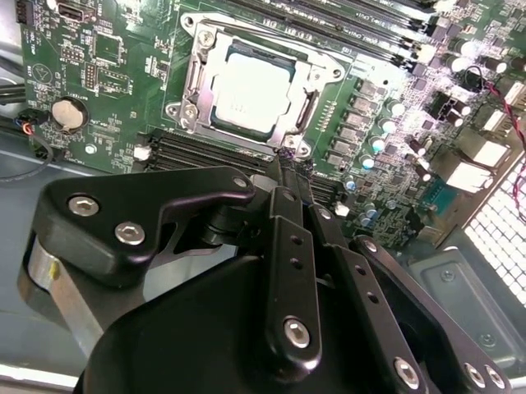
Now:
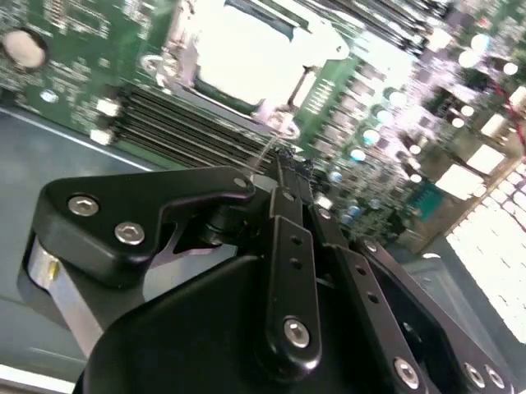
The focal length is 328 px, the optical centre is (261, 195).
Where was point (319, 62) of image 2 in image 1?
[319, 87]
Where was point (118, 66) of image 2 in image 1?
[146, 115]
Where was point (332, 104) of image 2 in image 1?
[338, 121]
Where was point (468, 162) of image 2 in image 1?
[472, 158]
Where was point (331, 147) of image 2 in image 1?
[343, 159]
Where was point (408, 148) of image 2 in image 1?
[415, 150]
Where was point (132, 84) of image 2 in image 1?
[160, 129]
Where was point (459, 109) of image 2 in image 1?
[458, 110]
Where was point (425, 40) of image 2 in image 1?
[414, 54]
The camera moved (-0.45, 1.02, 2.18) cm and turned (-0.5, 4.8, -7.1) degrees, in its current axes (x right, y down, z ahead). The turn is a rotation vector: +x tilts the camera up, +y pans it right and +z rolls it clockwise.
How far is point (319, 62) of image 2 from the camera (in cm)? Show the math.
Match in image 1: (319, 87)
Lens distortion: small
With the camera's turn undone = (319, 87) rotated by (0.5, -4.8, 7.1) degrees = (304, 91)
Parallax in y = 91 - 62 = 29 px
Pixels from centre = 91 - 195 = -104 px
Depth = (focal length * move down - pixels from centre * move ahead) / parallax = (328 * 1.02 - (-104) * 2.18) / 29 = (334.56 - (-226.72)) / 29 = 561.28 / 29 = 19.4 cm
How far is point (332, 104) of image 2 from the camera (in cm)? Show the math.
Match in image 1: (338, 121)
Lens distortion: small
With the camera's turn undone = (338, 121) rotated by (0.5, -4.8, 7.1) degrees = (318, 128)
Parallax in y = 128 - 104 = 24 px
Pixels from centre = 128 - 195 = -67 px
Depth = (focal length * move down - pixels from centre * move ahead) / parallax = (328 * 1.02 - (-67) * 2.18) / 24 = (334.56 - (-146.06)) / 24 = 480.62 / 24 = 20.0 cm
